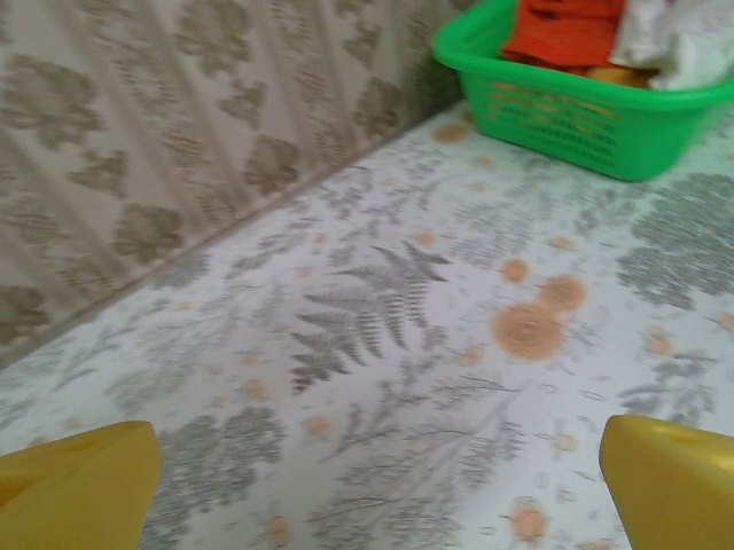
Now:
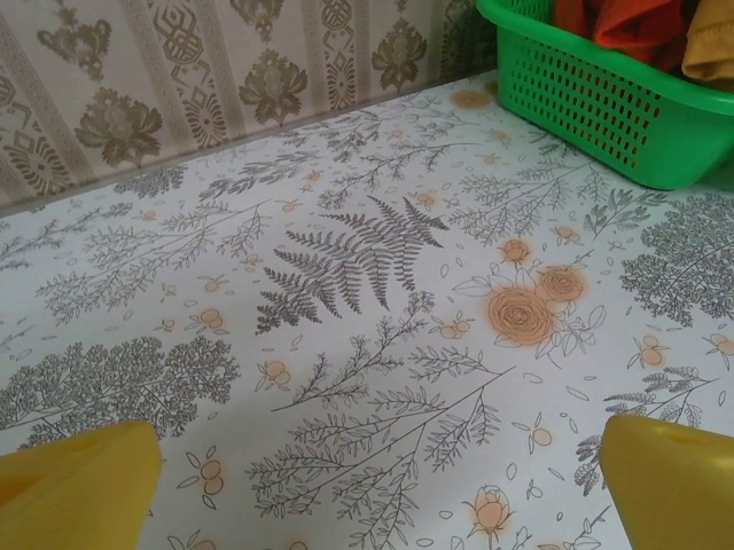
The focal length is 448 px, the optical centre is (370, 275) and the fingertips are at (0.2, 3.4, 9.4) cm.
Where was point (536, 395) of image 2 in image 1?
[554, 404]
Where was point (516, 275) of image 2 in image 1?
[518, 293]
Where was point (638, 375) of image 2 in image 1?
[647, 366]
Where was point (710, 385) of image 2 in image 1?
[720, 364]
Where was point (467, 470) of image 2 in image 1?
[501, 486]
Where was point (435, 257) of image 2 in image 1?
[442, 291]
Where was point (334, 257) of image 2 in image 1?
[351, 310]
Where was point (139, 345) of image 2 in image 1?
[196, 424]
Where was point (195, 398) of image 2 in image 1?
[252, 462]
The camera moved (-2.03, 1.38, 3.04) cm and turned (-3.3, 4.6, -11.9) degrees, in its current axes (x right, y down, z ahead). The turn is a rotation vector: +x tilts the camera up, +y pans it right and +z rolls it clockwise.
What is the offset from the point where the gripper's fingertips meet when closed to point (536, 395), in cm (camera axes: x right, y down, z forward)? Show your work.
Same point in image 1: (554, 404)
Lens distortion: small
With the camera's turn undone = (554, 404) rotated by (3.3, -4.6, 11.9) degrees = (485, 403)
Parallax in x = 485 - 536 = -51 px
Pixels from centre = 485 - 370 = 115 px
Depth = (focal length * move right - pixels from centre * move ahead) / parallax = (448 * (-2.03) - 115 * 3.04) / (-51) = (-909.44 - 349.6) / (-51) = -1259.04 / (-51) = 24.7 cm
Right of the camera = (x - centre x) * depth / focal length = (536 - 370) * 24.7 / 448 = 9.2 cm
Down from the camera = (y - centre y) * depth / focal length = (395 - 275) * 24.7 / 448 = 6.6 cm
From the fingertips = (right, down, depth) - fingertips = (9.2, 6.6, 24.7) - (0.2, 3.4, 9.4) = (9.0, 3.2, 15.3) cm
If I closed now, would that point be between the fingertips? no
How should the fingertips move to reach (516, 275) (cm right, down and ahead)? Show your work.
Same point in image 1: (518, 293)
Lens distortion: small
With the camera's turn undone = (518, 293) rotated by (3.3, -4.6, 11.9) degrees = (475, 293)
Parallax in x = 475 - 516 = -41 px
Pixels from centre = 475 - 370 = 105 px
Depth = (focal length * move right - pixels from centre * move ahead) / parallax = (448 * (-2.03) - 105 * 3.04) / (-41) = (-909.44 - 319.2) / (-41) = -1228.64 / (-41) = 30.0 cm
Right of the camera = (x - centre x) * depth / focal length = (516 - 370) * 30.0 / 448 = 9.8 cm
Down from the camera = (y - centre y) * depth / focal length = (275 - 275) * 30.0 / 448 = 0.0 cm
From the fingertips = (right, down, depth) - fingertips = (9.8, 0.0, 30.0) - (0.2, 3.4, 9.4) = (9.6, -3.4, 20.6) cm
If I closed now, would that point be between the fingertips? no
